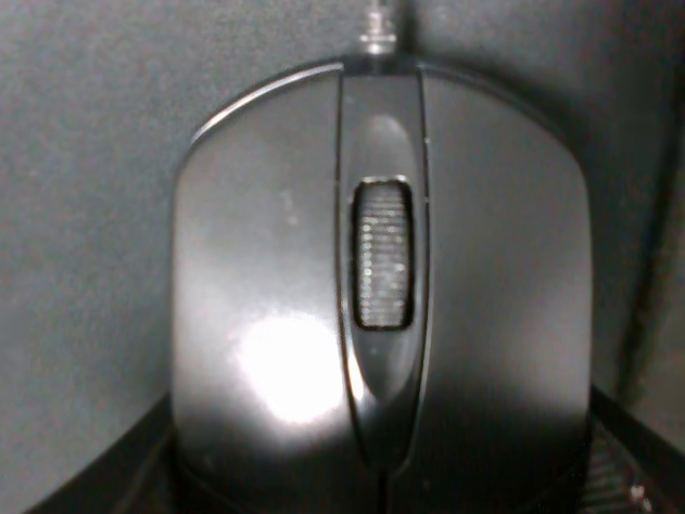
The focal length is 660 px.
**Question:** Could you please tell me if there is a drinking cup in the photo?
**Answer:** No, there is no drinking cup in view.

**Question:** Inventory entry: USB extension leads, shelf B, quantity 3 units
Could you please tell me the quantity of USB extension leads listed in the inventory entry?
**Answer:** 3 units

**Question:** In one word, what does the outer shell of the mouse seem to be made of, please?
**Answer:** Plastic

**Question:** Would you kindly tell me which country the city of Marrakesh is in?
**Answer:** Marrakesh is in Morocco.

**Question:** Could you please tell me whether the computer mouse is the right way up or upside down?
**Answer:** The mouse is the right way up, with its buttons and wheel showing.

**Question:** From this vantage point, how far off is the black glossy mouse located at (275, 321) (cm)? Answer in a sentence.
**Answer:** The estimated depth of the black glossy mouse located at (275, 321) from the camera is 9.1 centimetres.

